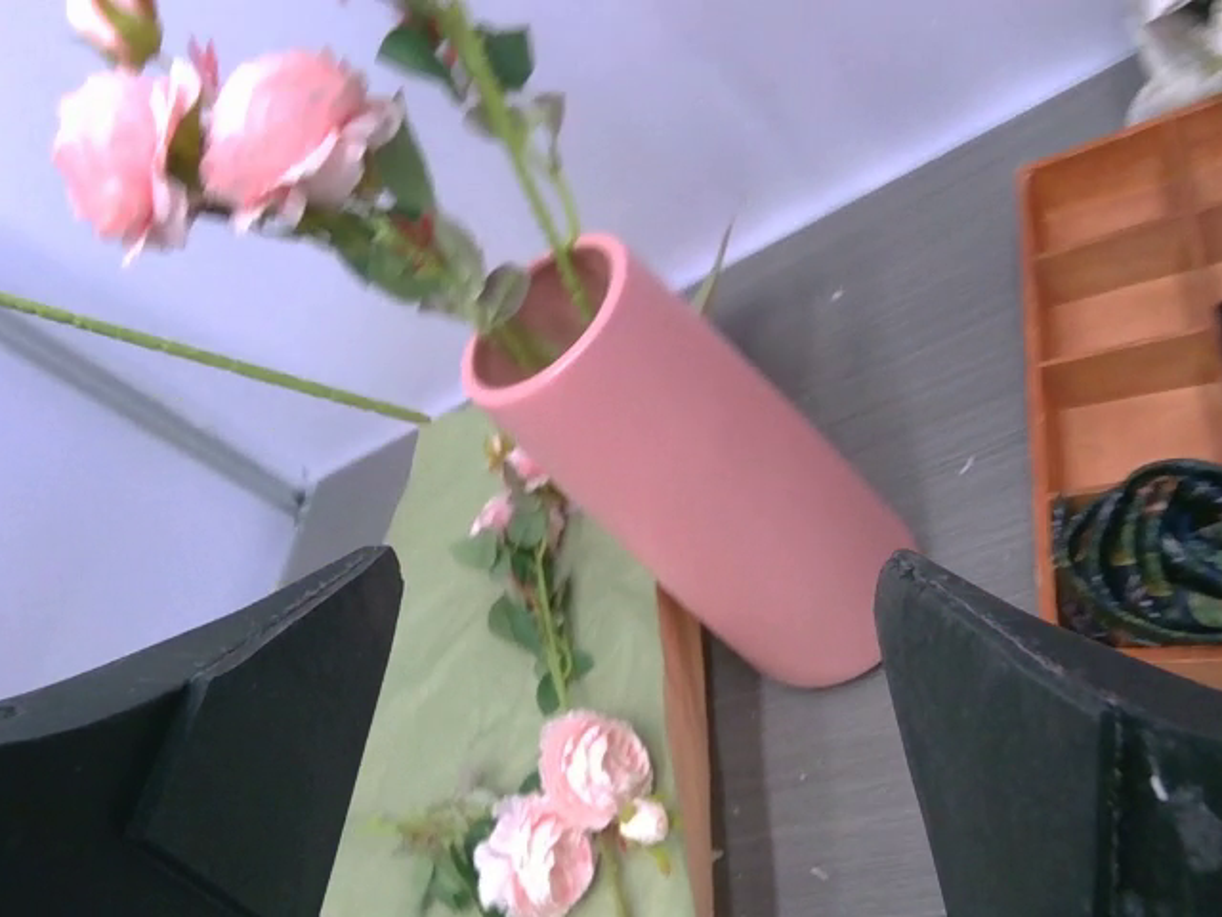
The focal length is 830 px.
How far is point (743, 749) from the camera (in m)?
0.49
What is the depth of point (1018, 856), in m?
0.09
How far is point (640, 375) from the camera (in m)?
0.32
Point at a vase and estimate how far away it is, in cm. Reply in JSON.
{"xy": [676, 447], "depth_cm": 33.6}
